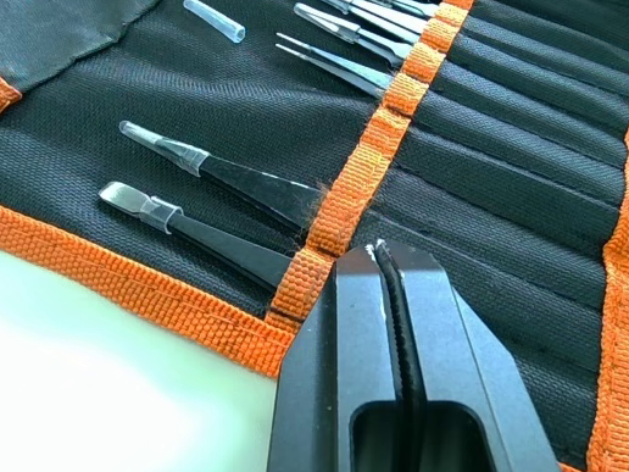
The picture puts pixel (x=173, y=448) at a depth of 0.09 m.
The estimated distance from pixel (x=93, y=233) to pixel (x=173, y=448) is 0.05 m.
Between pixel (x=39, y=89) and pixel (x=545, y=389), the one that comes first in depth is pixel (x=545, y=389).
